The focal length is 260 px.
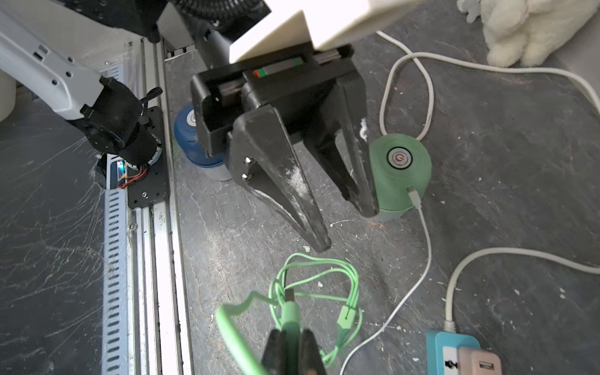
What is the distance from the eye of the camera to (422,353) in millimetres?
328

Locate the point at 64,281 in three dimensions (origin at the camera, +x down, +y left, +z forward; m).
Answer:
(0.142, 0.381, 0.412)

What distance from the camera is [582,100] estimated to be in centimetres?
43.5

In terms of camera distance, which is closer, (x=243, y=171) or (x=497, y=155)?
(x=243, y=171)

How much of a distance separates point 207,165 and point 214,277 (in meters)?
0.160

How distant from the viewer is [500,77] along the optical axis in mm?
468

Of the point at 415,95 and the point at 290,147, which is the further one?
the point at 415,95

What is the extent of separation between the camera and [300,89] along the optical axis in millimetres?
149

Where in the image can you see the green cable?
[289, 311]

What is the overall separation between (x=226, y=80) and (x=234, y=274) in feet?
1.018

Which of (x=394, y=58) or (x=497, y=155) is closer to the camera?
(x=497, y=155)

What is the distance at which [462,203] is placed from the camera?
0.393 m

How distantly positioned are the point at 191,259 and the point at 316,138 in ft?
1.044

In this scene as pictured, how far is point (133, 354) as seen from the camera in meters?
0.362

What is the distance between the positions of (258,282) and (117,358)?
0.723 ft

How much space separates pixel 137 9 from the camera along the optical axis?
6.31 inches

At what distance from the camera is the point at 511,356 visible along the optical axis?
31.8 cm

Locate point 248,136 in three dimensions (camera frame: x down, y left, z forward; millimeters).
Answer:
(-24, 27, 134)
